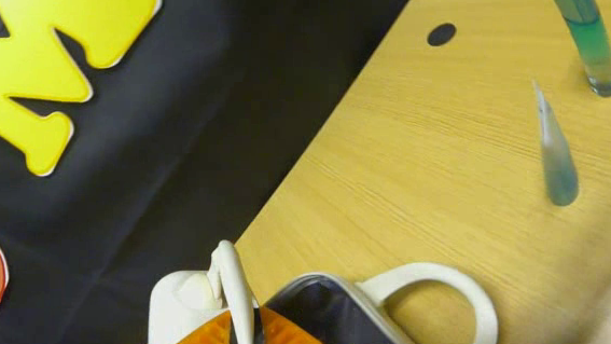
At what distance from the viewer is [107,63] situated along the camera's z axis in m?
0.397

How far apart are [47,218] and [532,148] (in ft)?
2.172

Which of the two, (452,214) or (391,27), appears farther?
(391,27)

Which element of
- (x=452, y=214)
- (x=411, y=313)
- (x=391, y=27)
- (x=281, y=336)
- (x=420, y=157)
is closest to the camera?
(x=281, y=336)

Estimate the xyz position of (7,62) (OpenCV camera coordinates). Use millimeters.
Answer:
(-424, -185, 329)

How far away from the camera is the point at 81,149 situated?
0.418 metres

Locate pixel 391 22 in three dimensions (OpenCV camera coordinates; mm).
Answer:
(170, -309, 564)

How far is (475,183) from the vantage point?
0.333 meters

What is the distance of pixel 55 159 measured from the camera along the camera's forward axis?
405 millimetres

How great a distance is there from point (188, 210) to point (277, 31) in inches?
13.73

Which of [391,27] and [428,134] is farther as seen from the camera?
[391,27]

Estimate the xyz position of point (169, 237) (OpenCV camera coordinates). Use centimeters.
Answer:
(-21.9, 12.4, 51.7)

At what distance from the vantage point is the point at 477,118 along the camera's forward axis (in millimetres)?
369

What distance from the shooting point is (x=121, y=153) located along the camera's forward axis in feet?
1.458

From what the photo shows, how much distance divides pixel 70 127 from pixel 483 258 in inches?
21.36

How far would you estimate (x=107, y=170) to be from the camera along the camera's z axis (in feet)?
1.455

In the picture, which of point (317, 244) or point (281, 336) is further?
point (317, 244)

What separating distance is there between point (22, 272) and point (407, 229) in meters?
0.620

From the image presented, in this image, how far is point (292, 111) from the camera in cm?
53.9

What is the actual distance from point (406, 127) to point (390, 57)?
0.616 ft

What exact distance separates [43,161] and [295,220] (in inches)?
15.78

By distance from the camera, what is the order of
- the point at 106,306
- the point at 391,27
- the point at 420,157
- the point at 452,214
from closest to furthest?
the point at 452,214, the point at 420,157, the point at 106,306, the point at 391,27

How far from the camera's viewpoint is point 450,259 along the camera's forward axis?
0.305m
